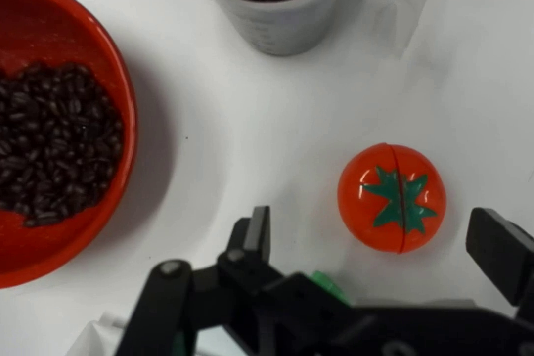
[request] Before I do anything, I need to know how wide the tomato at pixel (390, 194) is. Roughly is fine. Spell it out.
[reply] six centimetres
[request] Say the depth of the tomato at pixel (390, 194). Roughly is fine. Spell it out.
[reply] eighteen centimetres
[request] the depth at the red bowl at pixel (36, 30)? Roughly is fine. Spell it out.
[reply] twenty-two centimetres
